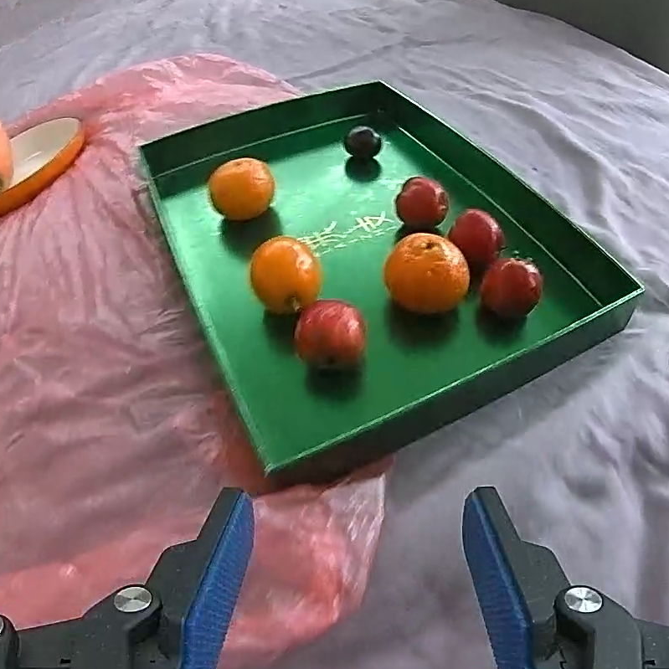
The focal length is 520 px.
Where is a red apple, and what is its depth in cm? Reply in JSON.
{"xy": [511, 288], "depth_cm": 26.1}
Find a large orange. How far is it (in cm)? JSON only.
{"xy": [427, 280], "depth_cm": 25.6}
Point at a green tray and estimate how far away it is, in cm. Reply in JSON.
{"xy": [427, 371], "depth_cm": 25.5}
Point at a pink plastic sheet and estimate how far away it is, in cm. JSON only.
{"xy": [18, 461], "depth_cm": 22.5}
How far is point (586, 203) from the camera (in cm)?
33.6
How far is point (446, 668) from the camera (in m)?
0.173
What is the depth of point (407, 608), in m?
0.186
